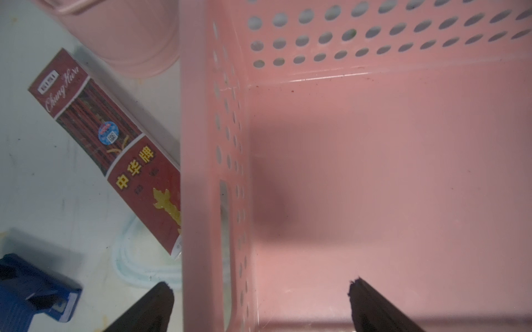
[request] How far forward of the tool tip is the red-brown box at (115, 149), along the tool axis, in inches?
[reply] I'd say 3.3 inches.
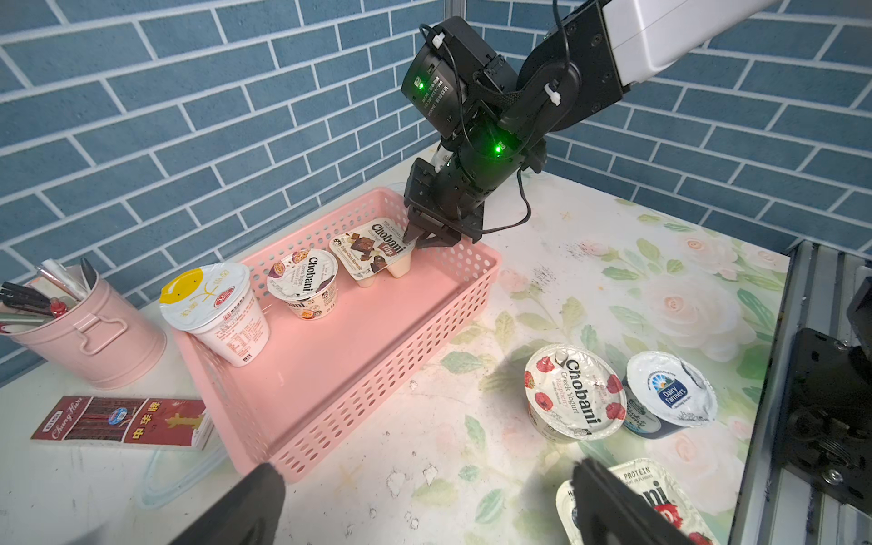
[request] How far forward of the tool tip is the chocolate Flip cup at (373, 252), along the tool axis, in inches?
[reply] I'd say 14.1 inches.
